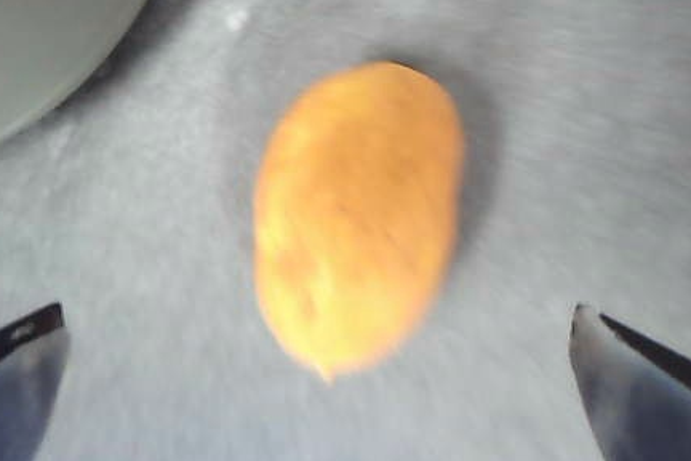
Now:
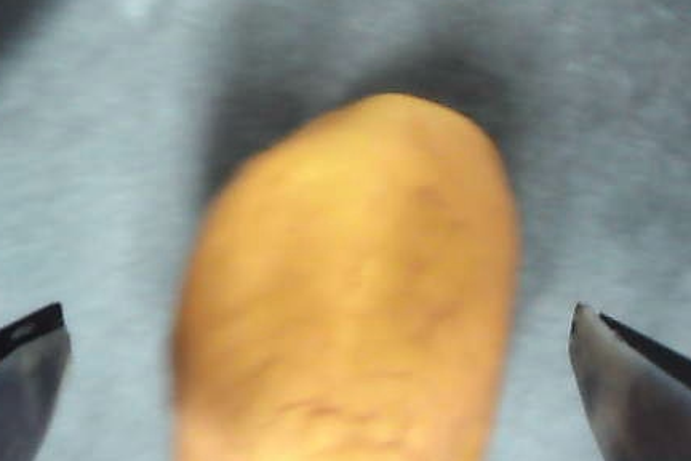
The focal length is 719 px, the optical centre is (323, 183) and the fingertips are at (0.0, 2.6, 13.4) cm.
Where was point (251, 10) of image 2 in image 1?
[306, 26]
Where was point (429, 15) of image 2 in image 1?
[415, 31]
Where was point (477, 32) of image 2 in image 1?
[444, 41]
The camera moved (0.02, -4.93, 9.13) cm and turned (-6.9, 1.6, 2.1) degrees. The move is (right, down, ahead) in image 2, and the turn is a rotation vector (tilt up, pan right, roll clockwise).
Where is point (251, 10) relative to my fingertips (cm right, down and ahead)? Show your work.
In image 1: (306, 26)
Lens distortion: small
Without the rotation = (306, 26) rotated by (6.9, -1.6, -2.1) degrees = (277, -67)
Shift in y = -67 - 10 = -77 px
Pixels from centre = -67 - 183 = -250 px
Depth = (focal length * move down - pixels from centre * move ahead) / shift = (719 * (-4.93) - (-250) * 9.13) / (-77) = (-3544.67 - (-2282.5)) / (-77) = -1262.17 / (-77) = 16.4 cm
Right of the camera = (x - centre x) * depth / focal length = (251 - 323) * 16.4 / 719 = -1.6 cm
Down from the camera = (y - centre y) * depth / focal length = (10 - 183) * 16.4 / 719 = -3.9 cm
From the fingertips = (right, down, depth) - fingertips = (-1.6, -3.9, 16.4) - (0.0, 2.6, 13.4) = (-1.6, -6.5, 3.0) cm
Would the fingertips close on that exact spot? no
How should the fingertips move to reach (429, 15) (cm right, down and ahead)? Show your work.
In image 1: (415, 31)
Lens distortion: small
Without the rotation = (415, 31) rotated by (6.9, -1.6, -2.1) degrees = (390, -65)
Shift in y = -65 - 15 = -80 px
Pixels from centre = -65 - 183 = -248 px
Depth = (focal length * move down - pixels from centre * move ahead) / shift = (719 * (-4.93) - (-248) * 9.13) / (-80) = (-3544.67 - (-2264.24)) / (-80) = -1280.43 / (-80) = 16.0 cm
Right of the camera = (x - centre x) * depth / focal length = (429 - 323) * 16.0 / 719 = 2.4 cm
Down from the camera = (y - centre y) * depth / focal length = (15 - 183) * 16.0 / 719 = -3.7 cm
From the fingertips = (right, down, depth) - fingertips = (2.4, -3.7, 16.0) - (0.0, 2.6, 13.4) = (2.4, -6.3, 2.6) cm
Would the fingertips close on that exact spot? no
